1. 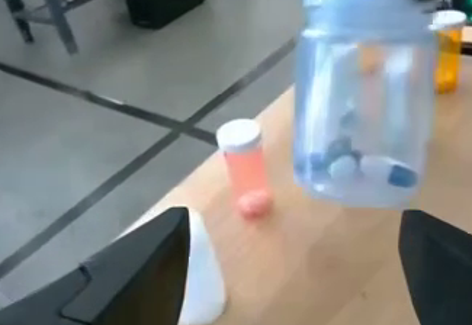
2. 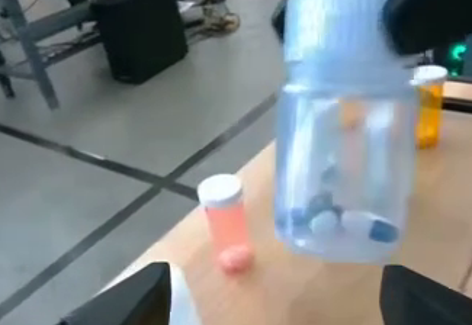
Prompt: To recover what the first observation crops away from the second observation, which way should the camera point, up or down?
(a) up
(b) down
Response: (a) up

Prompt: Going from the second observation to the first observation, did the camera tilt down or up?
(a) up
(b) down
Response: (b) down

